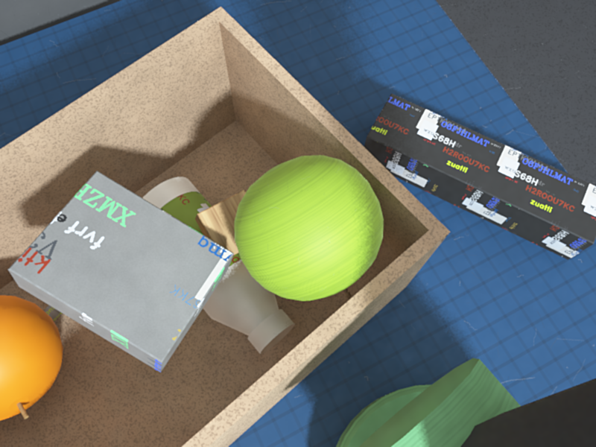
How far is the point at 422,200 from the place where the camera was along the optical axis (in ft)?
1.42

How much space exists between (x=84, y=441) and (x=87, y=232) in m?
0.16

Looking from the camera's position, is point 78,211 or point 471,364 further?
point 78,211

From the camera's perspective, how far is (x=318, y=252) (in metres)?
0.26

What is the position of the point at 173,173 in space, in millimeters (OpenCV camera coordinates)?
(-99, -39, 433)

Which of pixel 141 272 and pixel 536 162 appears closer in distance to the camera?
pixel 141 272

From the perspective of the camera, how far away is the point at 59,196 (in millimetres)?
364

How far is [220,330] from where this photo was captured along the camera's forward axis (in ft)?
1.28

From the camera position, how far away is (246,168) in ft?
1.43

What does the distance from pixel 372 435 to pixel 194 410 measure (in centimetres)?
12.7

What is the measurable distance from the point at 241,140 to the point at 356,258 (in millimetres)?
208

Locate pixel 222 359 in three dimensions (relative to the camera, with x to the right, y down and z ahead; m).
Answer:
(-0.053, 0.095, 0.382)

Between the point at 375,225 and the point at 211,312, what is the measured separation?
137mm

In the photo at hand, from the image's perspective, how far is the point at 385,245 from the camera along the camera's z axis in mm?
361

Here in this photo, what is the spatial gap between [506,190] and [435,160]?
55 mm

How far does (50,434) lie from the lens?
363 millimetres

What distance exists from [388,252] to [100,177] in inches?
7.34

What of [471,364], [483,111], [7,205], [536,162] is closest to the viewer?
[471,364]

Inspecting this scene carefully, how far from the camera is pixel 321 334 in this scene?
10.76 inches

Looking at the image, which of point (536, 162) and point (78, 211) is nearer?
point (78, 211)

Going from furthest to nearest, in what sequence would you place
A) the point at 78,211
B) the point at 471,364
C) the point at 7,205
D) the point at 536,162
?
the point at 536,162 → the point at 7,205 → the point at 78,211 → the point at 471,364

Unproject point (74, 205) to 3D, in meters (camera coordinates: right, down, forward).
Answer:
(-0.122, -0.010, 0.296)

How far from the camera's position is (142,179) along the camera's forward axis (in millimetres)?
420
